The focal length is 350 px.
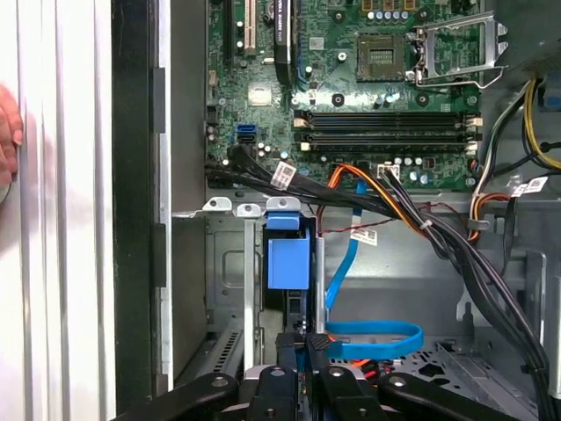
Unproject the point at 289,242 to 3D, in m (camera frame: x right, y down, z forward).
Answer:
(0.005, 0.016, 0.181)

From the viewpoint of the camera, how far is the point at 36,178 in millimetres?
353

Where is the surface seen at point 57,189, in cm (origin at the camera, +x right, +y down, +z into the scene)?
(-22.7, -2.2, 35.2)

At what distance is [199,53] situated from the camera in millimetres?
302

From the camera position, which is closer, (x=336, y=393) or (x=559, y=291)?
(x=336, y=393)

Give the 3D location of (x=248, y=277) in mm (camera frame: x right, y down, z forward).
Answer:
(-17, 35, 185)

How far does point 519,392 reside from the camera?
0.813 ft

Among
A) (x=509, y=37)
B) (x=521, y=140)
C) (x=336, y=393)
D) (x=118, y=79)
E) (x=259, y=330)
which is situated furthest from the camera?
(x=521, y=140)

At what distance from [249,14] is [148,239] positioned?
0.238 m

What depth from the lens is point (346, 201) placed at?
26.7 centimetres

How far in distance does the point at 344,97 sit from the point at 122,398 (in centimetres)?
28.1

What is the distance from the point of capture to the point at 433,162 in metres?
0.308

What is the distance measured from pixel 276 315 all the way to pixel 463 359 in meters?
0.214

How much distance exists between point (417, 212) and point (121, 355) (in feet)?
0.704

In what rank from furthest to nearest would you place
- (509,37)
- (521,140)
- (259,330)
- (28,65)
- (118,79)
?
(28,65)
(521,140)
(509,37)
(259,330)
(118,79)

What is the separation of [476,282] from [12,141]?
0.431m

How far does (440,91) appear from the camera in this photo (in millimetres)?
313

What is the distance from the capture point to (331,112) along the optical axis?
312 mm

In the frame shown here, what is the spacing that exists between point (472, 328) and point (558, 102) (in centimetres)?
22.3

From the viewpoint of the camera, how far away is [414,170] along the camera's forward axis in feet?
1.026

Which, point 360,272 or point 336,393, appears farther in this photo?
point 360,272

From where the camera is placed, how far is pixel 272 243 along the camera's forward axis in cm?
18.0

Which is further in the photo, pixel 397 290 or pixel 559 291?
pixel 397 290
